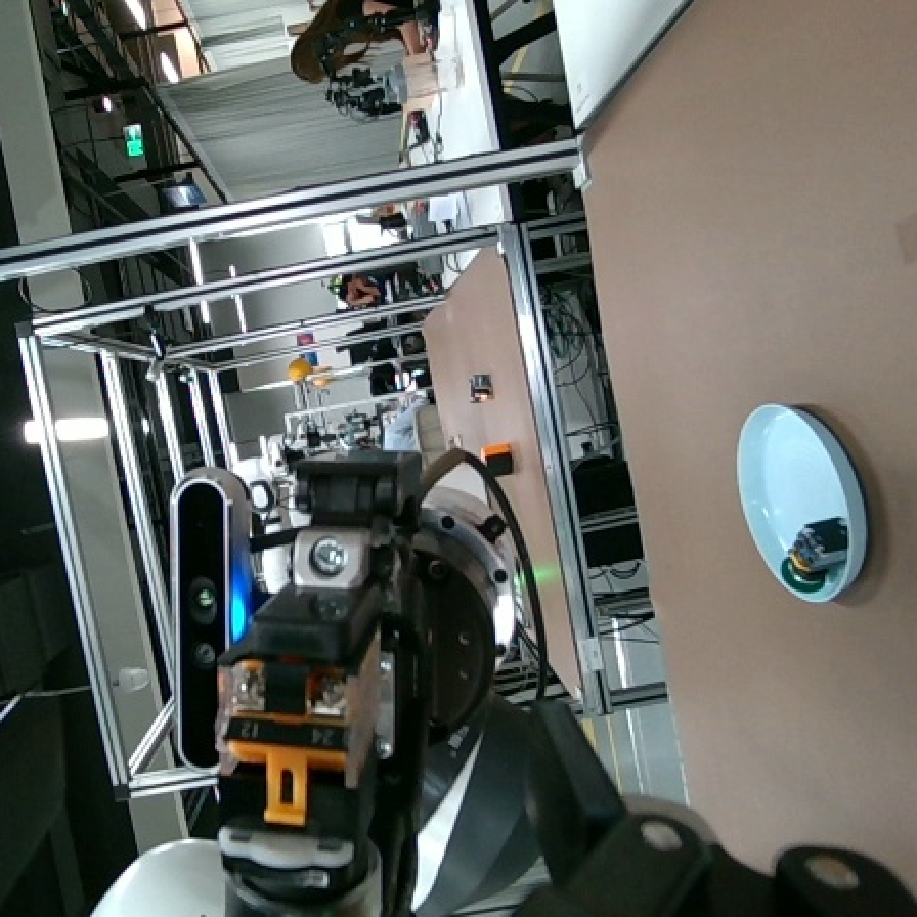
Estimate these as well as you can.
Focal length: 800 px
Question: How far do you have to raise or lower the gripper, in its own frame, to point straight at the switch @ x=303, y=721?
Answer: Down: 25 millimetres

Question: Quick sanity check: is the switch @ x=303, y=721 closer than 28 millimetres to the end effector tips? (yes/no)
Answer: No

